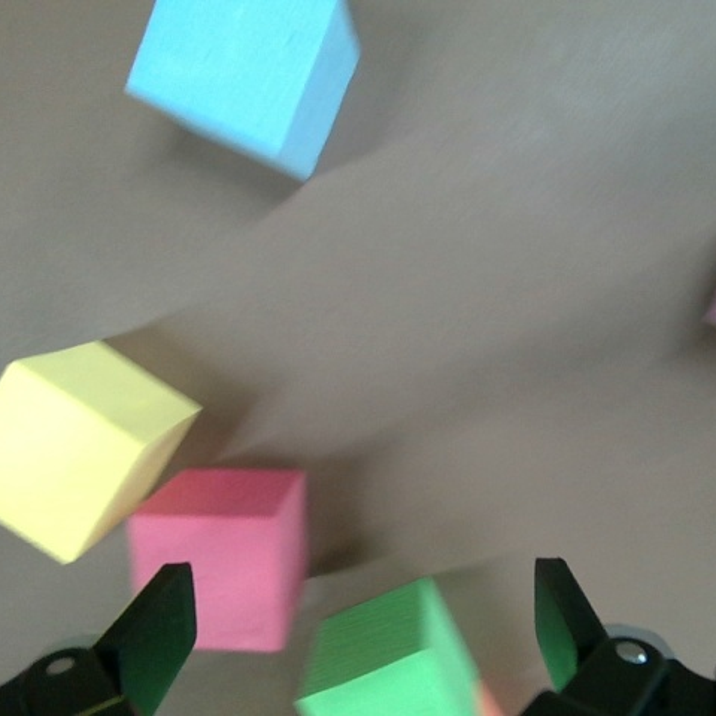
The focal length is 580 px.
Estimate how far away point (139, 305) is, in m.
0.276
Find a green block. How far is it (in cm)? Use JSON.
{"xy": [391, 655], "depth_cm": 23.9}
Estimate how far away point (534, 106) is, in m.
0.260
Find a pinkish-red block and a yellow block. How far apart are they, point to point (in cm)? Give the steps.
Pinkish-red block: at (236, 522), depth ≈ 22.7 cm
Yellow block: at (73, 439), depth ≈ 22.2 cm
Offset in the image plane ≈ 7.0 cm
Depth offset = 22.7 - 22.2 = 0.5 cm
Distance = sqrt(offset in the image plane^2 + depth offset^2) = sqrt(7.0^2 + 0.5^2) = 7.0 cm
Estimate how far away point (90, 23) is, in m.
0.259
